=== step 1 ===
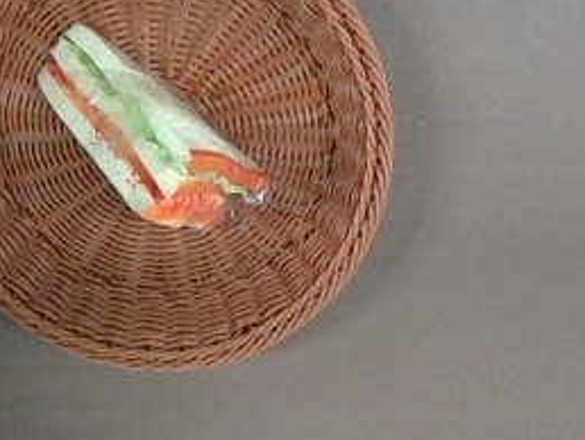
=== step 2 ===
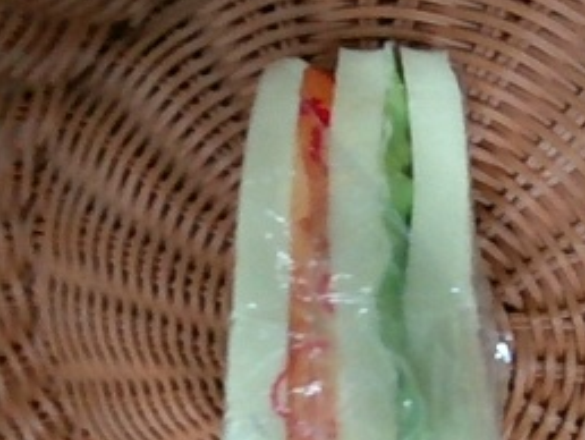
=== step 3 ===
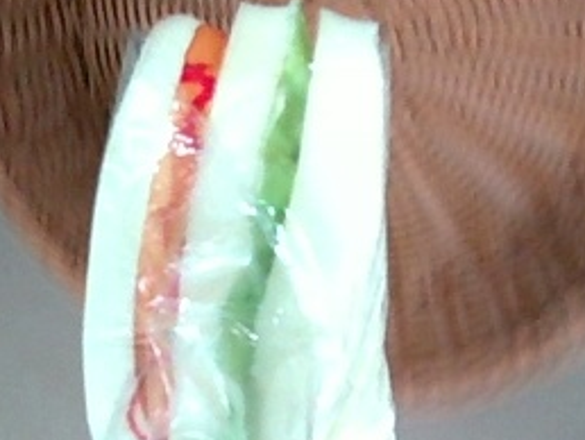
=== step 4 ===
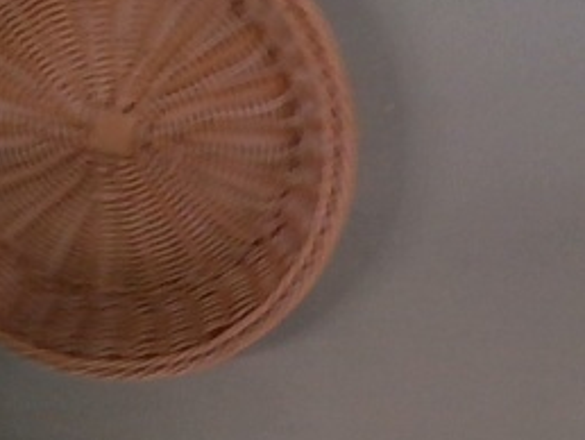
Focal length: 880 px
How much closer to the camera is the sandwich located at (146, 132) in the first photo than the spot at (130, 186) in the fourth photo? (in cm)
8 cm
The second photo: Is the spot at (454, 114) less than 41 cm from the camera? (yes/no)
yes
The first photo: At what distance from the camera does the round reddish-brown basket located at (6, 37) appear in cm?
approx. 56 cm
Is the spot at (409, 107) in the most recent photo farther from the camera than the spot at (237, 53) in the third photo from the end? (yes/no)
yes
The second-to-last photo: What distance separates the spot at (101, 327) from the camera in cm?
approx. 14 cm
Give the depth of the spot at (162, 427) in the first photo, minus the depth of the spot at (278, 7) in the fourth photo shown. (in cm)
15 cm
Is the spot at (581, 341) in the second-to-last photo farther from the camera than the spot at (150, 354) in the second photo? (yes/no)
yes
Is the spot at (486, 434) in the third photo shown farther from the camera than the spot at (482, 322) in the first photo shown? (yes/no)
no
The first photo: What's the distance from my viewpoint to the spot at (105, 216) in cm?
approx. 59 cm
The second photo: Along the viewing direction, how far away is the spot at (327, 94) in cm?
approx. 20 cm
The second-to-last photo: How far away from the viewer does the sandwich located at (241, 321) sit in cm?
approx. 14 cm
